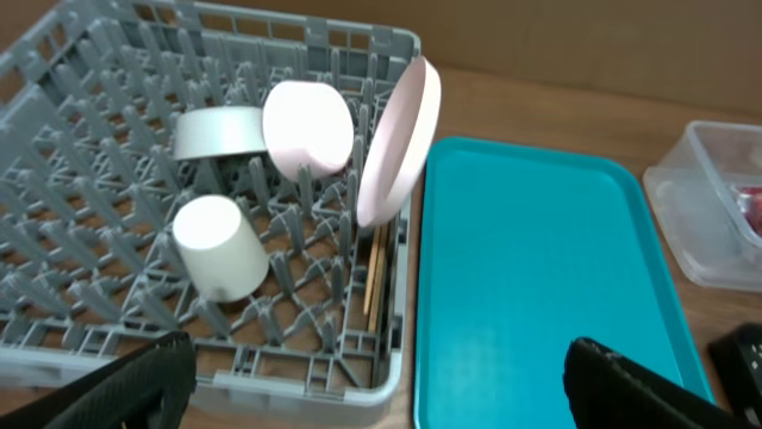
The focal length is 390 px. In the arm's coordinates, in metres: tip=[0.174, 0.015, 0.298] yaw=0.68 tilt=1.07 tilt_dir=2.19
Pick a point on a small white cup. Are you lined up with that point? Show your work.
Small white cup: pixel (223, 254)
Spot straight below the gripper: below the picture
Error right in the picture ~ -0.114 m
Error up in the picture ~ 0.134 m
Picture right, in the arm's axes = (cos(yaw), sin(yaw)) = (cos(0.68), sin(0.68)) = (0.778, 0.629)
Picture up, in the arm's axes = (-sin(yaw), cos(yaw)) = (-0.629, 0.778)
Move = error right * picture right + error up * picture up = -0.114 * (0.778, 0.629) + 0.134 * (-0.629, 0.778) = (-0.173, 0.033) m
Target = tip + move = (0.174, 0.015) + (-0.173, 0.033) = (0.001, 0.048) m
Distance to move = sqrt((-0.173)**2 + 0.033**2) = 0.176 m
Lined up (within 0.02 m)? 0.176 >= 0.02, so no
